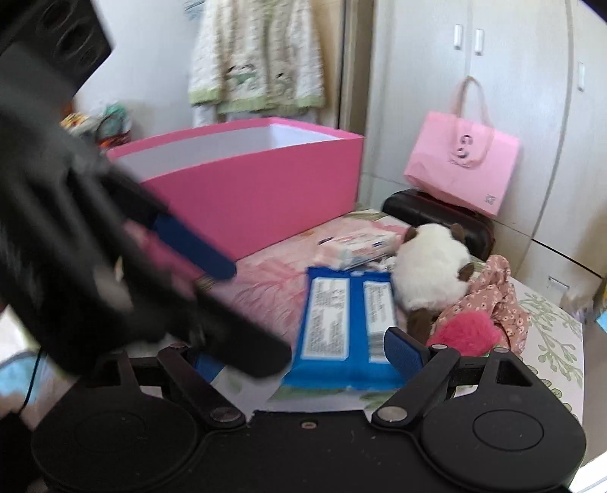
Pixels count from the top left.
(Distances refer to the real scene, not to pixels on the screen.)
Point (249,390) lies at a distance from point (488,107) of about 96.0 cm.
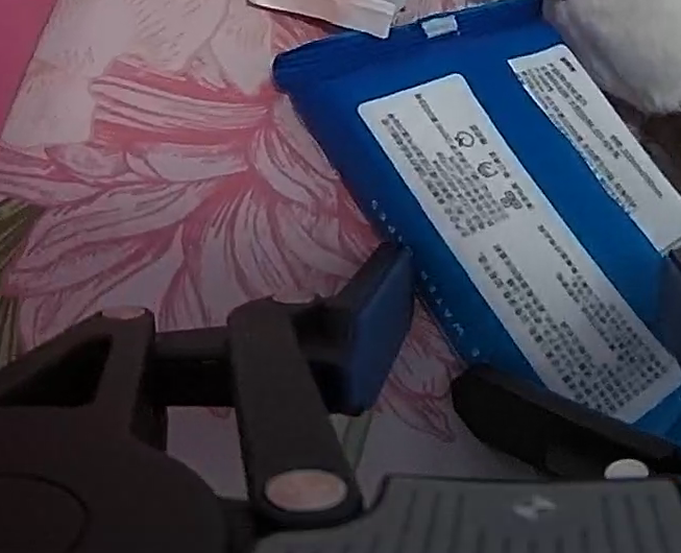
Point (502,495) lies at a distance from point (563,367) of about 9.7 cm.
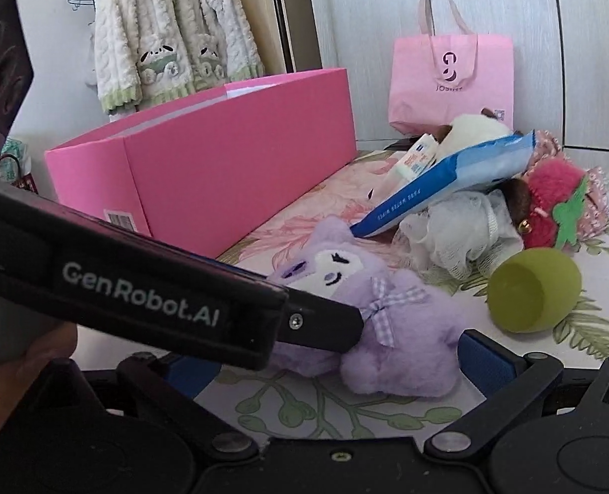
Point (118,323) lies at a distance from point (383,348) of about 9.5 cm.
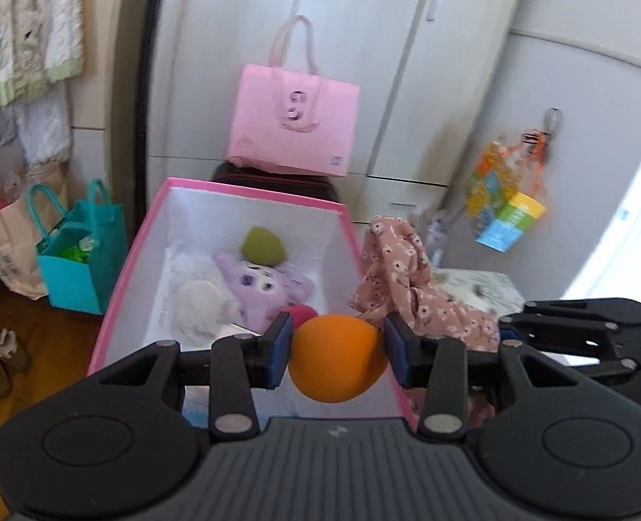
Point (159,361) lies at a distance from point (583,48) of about 110.6 cm.
